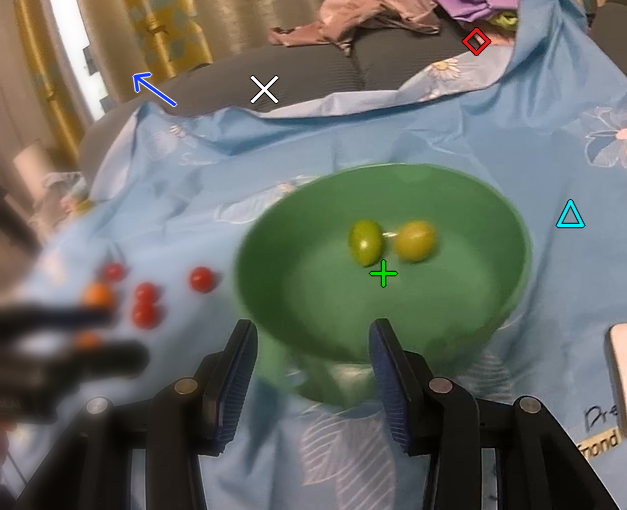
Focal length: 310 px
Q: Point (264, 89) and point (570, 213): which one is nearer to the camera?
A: That's point (570, 213).
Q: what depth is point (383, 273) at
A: Its depth is about 278 millimetres.
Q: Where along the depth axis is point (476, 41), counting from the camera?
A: About 479 millimetres.
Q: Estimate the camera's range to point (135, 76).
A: 884 millimetres, roughly.
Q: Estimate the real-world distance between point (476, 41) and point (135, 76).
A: About 1109 millimetres apart.
